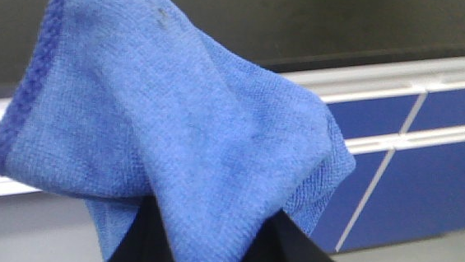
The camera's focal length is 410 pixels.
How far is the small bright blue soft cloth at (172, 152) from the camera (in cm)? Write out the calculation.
True size ~ 7.4 cm
Opposite edges: (33, 54), (266, 218)
Size in the image = sqrt((266 - 33)**2 + (218 - 54)**2) = 285 px
Distance from the camera = focal length * true size / size in the image = 410 * 7.4 / 285 = 10.6 cm
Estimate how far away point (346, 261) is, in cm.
122.0
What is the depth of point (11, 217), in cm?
127.1
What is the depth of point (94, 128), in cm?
10.9
